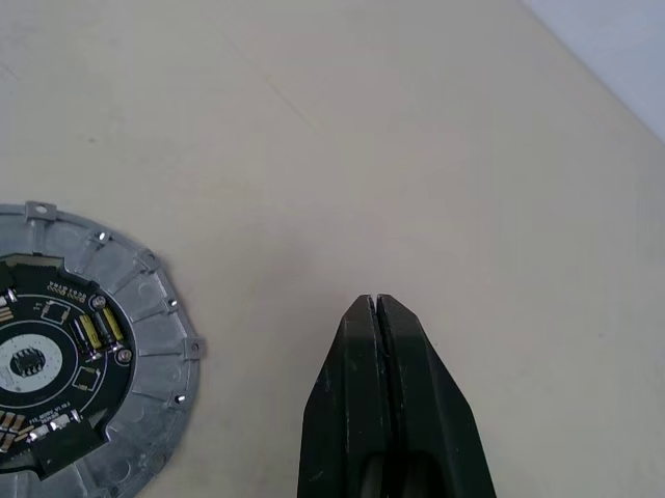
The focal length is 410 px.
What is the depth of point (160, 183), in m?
0.134
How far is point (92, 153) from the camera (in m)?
0.130
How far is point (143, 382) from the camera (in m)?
0.110
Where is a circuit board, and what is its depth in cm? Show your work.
Pixel: (65, 339)
Opposite edges: (67, 274), (67, 464)
Span in pixels = 464 - 274 = 190 px
Physical span ≈ 4.9 cm
Depth = focal length · physical span / span in pixels = 410 · 4.9 / 190 = 10.6 cm
